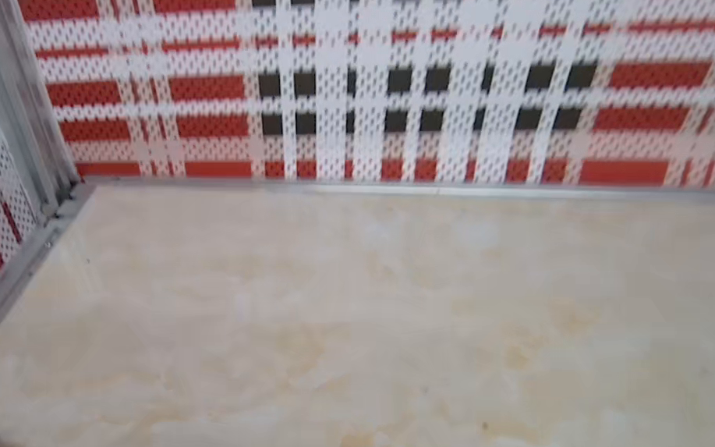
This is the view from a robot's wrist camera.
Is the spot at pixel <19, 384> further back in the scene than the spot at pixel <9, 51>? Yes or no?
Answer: No
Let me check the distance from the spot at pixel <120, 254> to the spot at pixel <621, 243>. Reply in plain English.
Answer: Best guess: 0.365 m.
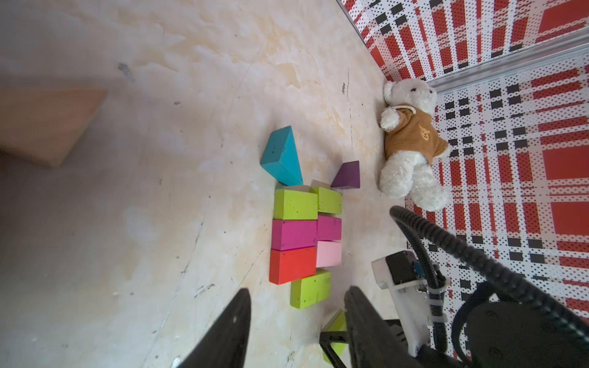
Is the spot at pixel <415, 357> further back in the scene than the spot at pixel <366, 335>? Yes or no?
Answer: Yes
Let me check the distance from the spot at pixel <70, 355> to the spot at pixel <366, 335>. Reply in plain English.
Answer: Best guess: 0.149 m.
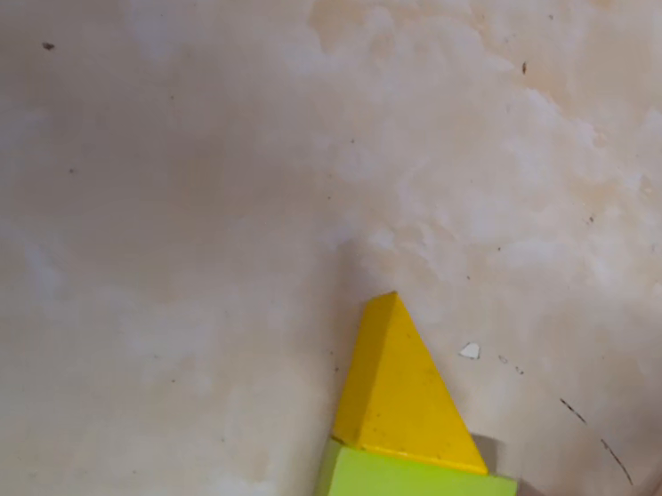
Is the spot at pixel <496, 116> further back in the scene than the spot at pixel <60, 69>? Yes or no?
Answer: Yes
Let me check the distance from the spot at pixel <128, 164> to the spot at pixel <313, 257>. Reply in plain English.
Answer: Best guess: 0.053 m.
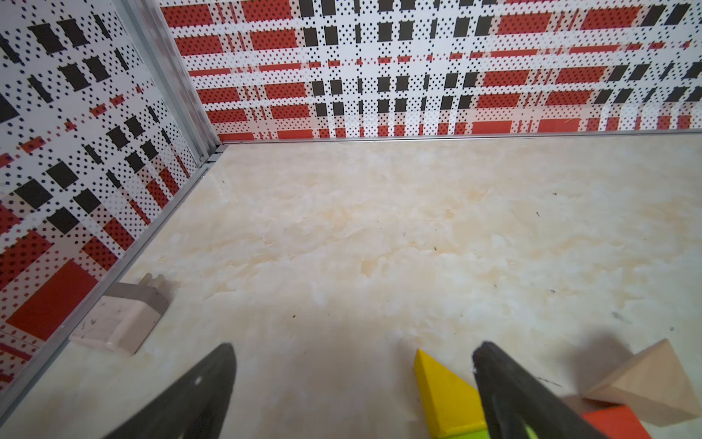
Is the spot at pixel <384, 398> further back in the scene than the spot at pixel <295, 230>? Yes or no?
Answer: No
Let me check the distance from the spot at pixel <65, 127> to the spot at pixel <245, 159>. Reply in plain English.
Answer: Best guess: 0.187 m.
